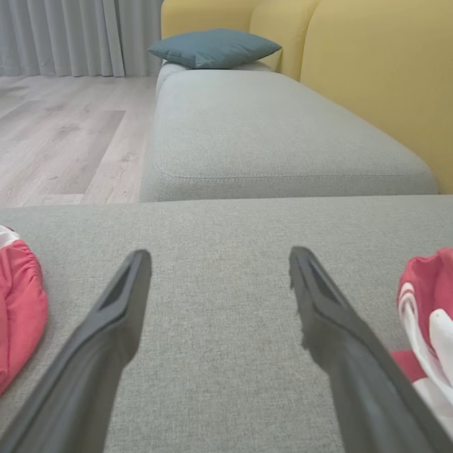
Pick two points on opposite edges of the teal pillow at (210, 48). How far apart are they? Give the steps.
Real size: about 65.0 cm
Endpoints: (149, 48), (280, 48)
Size in the image = 280 - 149 = 131 px
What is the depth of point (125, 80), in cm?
328.5
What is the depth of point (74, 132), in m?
1.884
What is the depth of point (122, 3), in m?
3.190
